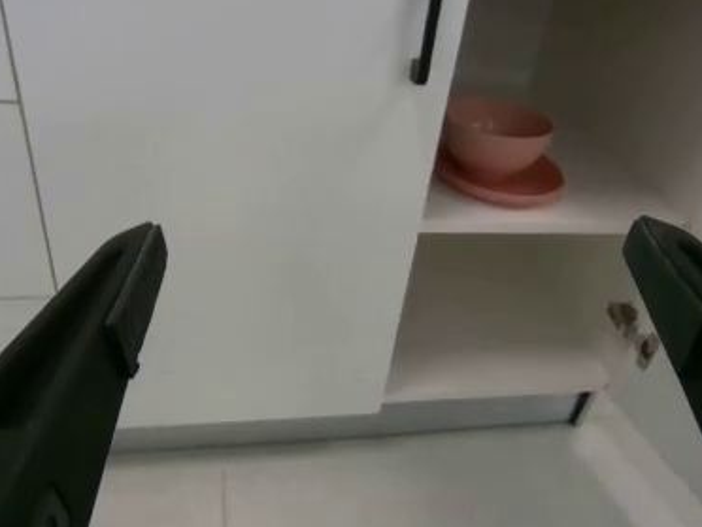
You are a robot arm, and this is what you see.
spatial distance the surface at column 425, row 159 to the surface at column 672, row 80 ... 39.6 cm
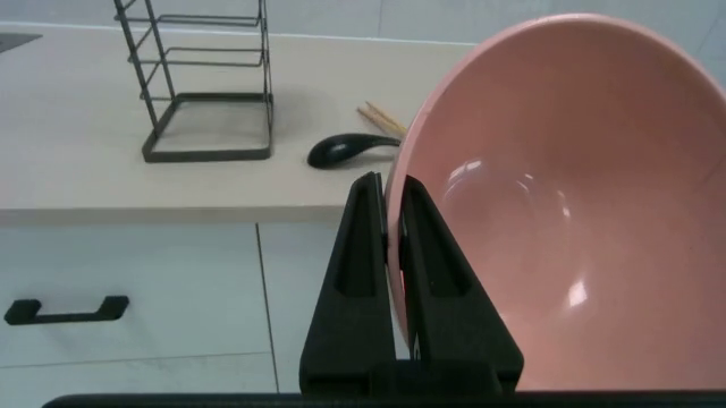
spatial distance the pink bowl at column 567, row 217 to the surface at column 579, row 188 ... 1.3 cm
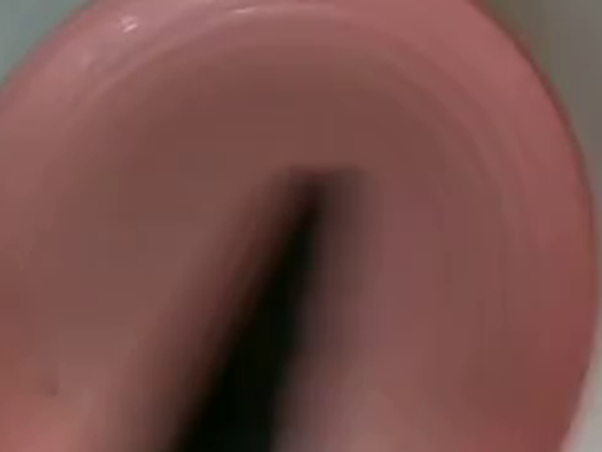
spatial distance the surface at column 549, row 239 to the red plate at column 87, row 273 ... 10.7 cm
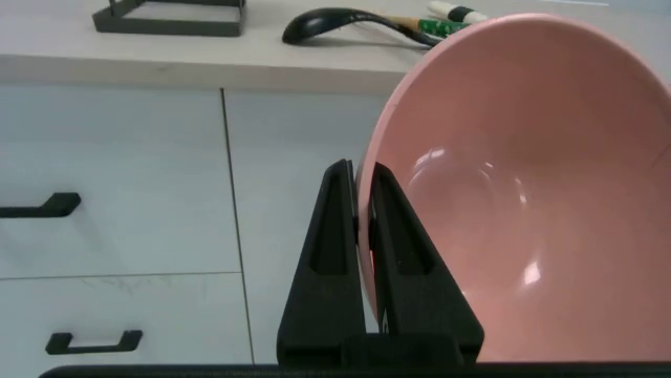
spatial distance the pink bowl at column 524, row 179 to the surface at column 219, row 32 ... 25.0 cm
